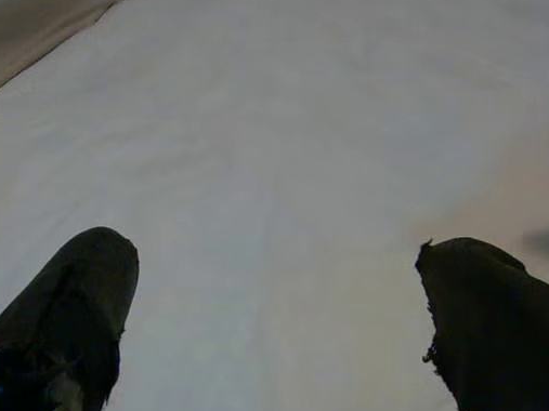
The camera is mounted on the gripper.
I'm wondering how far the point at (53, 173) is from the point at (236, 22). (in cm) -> ~34.7 cm
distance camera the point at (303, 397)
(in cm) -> ~22.9 cm
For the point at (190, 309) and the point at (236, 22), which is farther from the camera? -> The point at (236, 22)
